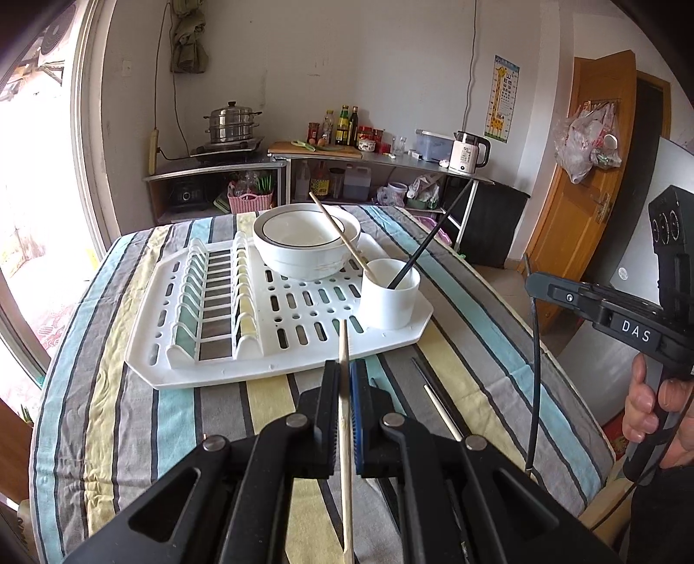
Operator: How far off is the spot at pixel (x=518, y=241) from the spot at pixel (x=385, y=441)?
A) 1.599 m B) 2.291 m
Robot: B) 2.291 m
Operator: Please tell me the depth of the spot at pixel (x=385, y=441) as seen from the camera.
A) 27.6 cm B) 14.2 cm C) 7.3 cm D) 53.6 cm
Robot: C) 7.3 cm
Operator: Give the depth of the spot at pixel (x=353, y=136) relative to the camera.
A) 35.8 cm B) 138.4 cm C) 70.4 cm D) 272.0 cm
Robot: B) 138.4 cm
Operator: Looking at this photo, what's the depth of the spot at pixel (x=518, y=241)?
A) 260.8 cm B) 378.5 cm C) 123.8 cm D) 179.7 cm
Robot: D) 179.7 cm
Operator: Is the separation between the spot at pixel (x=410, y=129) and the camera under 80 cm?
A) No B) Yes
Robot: A) No
